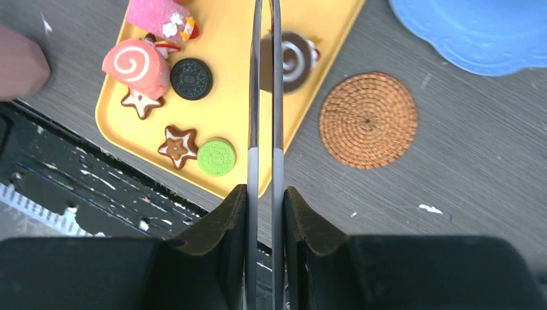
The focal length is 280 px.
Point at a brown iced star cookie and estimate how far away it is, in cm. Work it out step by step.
Pixel: (179, 148)
Endpoints: (175, 168), (180, 130)
Apparent size = √((180 − 175)² + (168 − 130)²) = 38 px
Real size ≈ 4.5 cm
Depth = focal length × real size ÷ apparent size = 280 × 4.5 ÷ 38 = 33.2 cm
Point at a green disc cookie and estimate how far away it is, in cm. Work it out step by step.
Pixel: (215, 152)
Endpoints: (197, 157), (235, 157)
Apparent size = 235 − 197 = 38 px
Real size ≈ 4.4 cm
Depth = focal length × real size ÷ apparent size = 280 × 4.4 ÷ 38 = 32.4 cm
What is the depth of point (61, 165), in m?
0.359
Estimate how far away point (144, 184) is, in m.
0.358
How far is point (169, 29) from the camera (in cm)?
25.9
